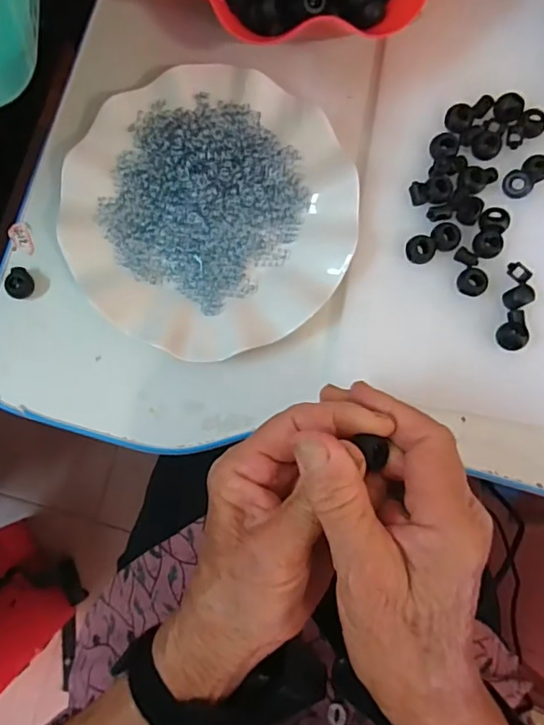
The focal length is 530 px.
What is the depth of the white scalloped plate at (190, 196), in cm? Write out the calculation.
Opposite edges: (58, 213), (358, 213)
Physical size ≈ 19.2 cm
Size in pixels = 358 − 58 = 300 px
Distance = focal length × physical size ÷ size in pixels = 530 × 19.2 ÷ 300 = 33.9 cm
